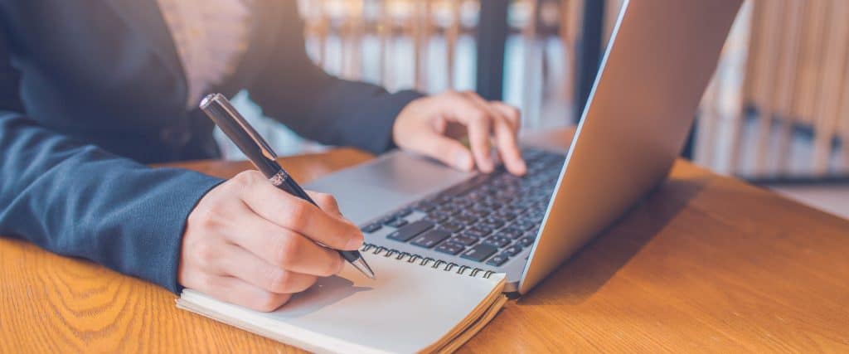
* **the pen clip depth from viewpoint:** 0.580 m
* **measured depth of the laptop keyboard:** 0.730 m
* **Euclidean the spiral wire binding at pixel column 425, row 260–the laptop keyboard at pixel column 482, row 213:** 0.108 m
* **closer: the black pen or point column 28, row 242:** The black pen
